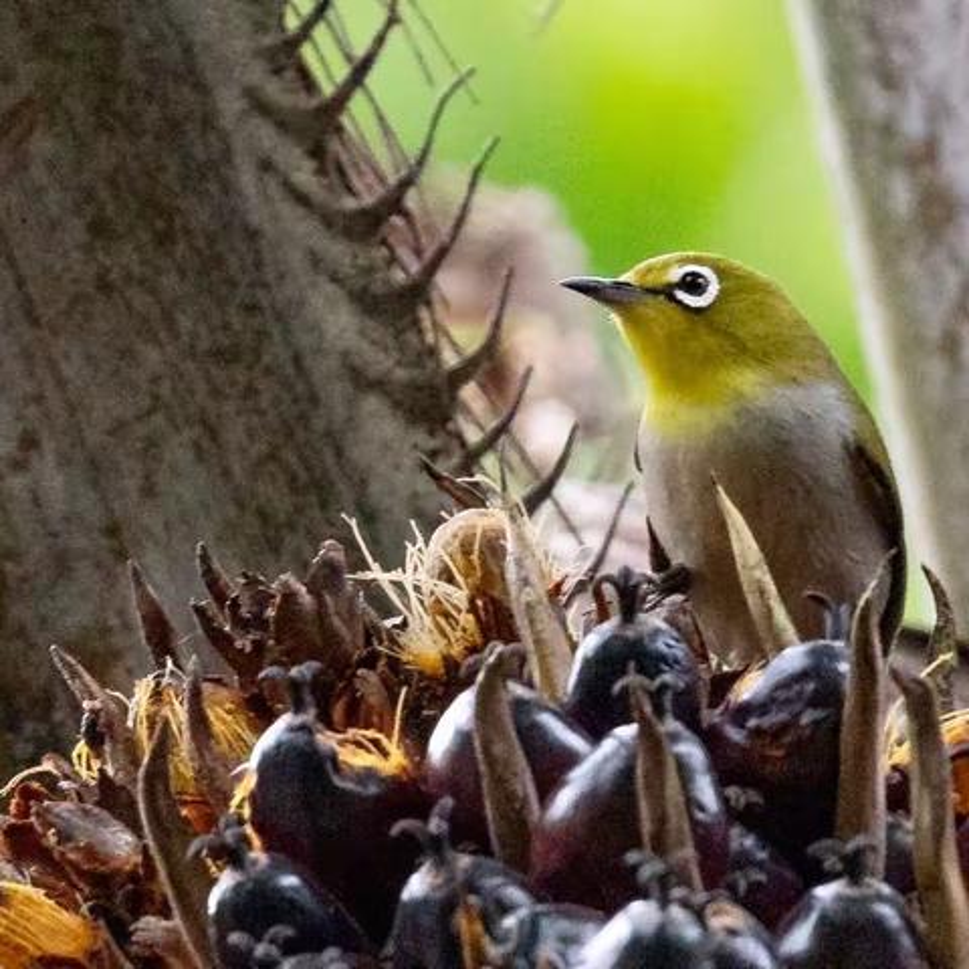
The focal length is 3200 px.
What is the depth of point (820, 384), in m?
0.68
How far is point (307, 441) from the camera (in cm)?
51.8
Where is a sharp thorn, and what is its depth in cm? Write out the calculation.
Pixel: (441, 249)
Edges: (396, 305), (497, 140)
Size in the image = sqrt((497 - 396)^2 + (305 - 140)^2) = 193 px
Physical size ≈ 3.2 cm
Depth = focal length * physical size / size in the image = 3200 * 3.2 / 193 = 53.1 cm
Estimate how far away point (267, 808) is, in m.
0.39
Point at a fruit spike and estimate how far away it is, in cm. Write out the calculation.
Pixel: (865, 727)
Edges: (873, 873), (885, 558)
Size in the image = sqrt((885 - 873)^2 + (873 - 558)^2) = 315 px
Physical size ≈ 3.7 cm
Depth = focal length * physical size / size in the image = 3200 * 3.7 / 315 = 37.6 cm
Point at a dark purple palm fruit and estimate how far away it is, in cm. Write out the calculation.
Pixel: (332, 810)
Edges: (287, 677), (388, 927)
Size in the image = sqrt((388 - 287)^2 + (927 - 677)^2) = 270 px
Physical size ≈ 3.2 cm
Depth = focal length * physical size / size in the image = 3200 * 3.2 / 270 = 37.9 cm
